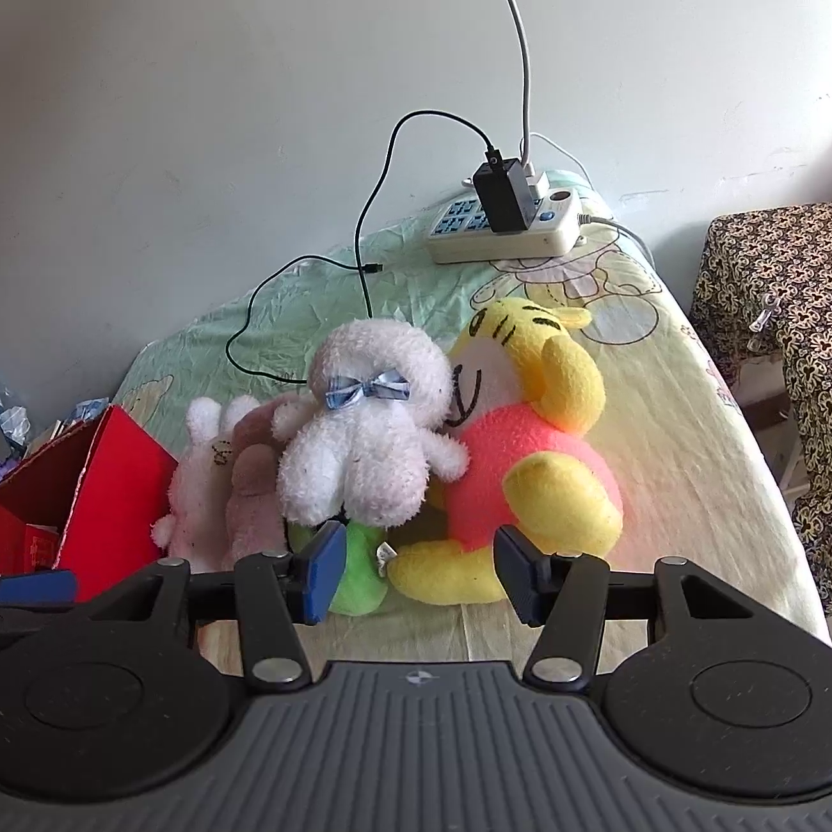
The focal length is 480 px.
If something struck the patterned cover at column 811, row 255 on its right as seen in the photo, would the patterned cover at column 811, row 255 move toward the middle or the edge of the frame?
the middle

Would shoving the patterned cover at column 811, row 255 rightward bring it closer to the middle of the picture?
no

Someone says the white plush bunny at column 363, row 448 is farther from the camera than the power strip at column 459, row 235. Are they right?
no

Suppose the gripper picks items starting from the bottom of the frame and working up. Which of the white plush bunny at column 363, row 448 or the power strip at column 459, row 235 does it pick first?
the white plush bunny

